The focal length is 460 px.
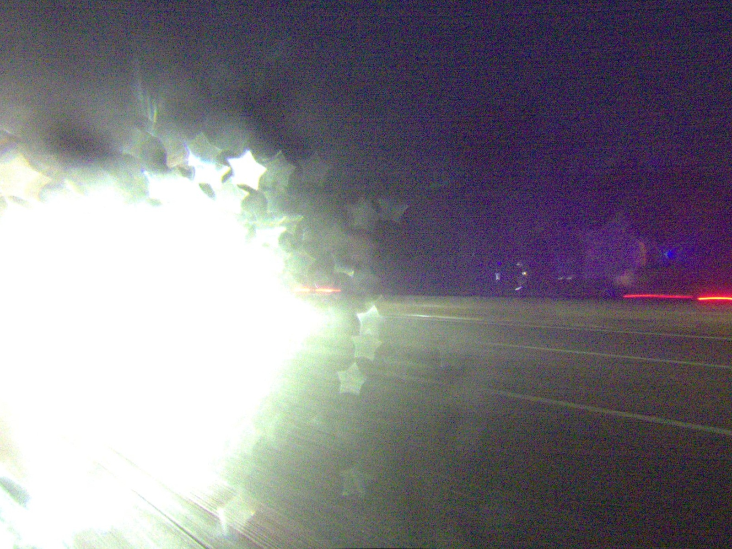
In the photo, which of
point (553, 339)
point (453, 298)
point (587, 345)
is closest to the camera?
point (587, 345)

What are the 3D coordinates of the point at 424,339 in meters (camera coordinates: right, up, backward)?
(1.42, -1.51, -10.91)

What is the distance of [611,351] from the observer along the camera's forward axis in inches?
334

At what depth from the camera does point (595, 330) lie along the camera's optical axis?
12.6 meters

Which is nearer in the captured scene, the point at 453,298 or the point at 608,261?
the point at 453,298

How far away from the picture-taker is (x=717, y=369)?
22.7ft

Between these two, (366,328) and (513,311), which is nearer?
(366,328)

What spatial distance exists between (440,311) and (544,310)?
3.93 metres

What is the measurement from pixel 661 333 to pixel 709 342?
1780 mm

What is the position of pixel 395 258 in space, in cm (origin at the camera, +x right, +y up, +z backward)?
(483, 246, -7311)

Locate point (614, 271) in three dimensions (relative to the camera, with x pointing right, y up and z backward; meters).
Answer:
(20.70, 0.19, -37.12)

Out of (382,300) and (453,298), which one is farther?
(382,300)

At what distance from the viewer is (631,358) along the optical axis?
307 inches

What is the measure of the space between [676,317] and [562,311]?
2968 mm

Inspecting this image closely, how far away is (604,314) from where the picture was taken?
41.8 feet

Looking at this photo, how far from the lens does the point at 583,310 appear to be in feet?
43.0

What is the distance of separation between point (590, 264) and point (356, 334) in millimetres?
32771

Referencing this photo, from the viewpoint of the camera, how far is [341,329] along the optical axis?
44.1 ft

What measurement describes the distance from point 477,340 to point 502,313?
4876 mm

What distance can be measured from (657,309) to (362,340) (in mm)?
7913

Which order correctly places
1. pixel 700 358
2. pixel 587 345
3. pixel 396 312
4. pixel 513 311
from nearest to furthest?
pixel 700 358, pixel 587 345, pixel 513 311, pixel 396 312

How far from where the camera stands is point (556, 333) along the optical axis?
11.0m

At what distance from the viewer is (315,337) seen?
1178 cm
